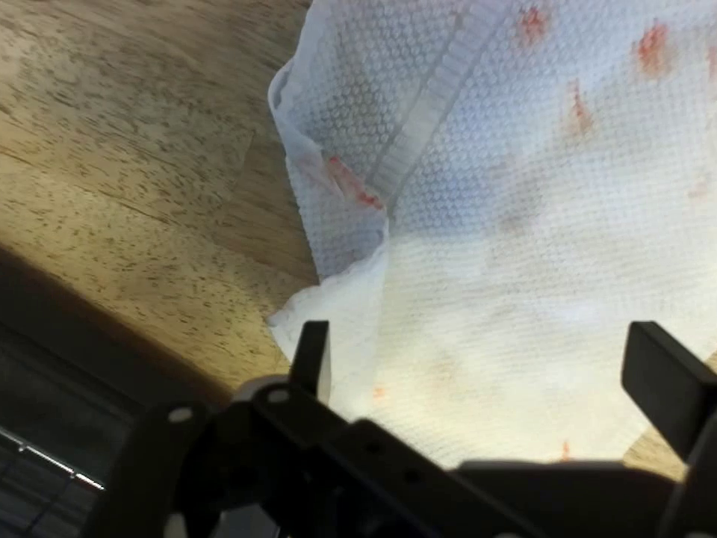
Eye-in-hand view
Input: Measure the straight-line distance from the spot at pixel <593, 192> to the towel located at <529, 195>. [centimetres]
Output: Just about 3.0 cm.
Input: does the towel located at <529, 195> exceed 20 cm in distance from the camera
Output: Yes.
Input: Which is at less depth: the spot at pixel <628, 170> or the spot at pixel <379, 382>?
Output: Closer: the spot at pixel <628, 170>
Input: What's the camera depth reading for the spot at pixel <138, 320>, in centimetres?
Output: Estimated at 31.4 cm.
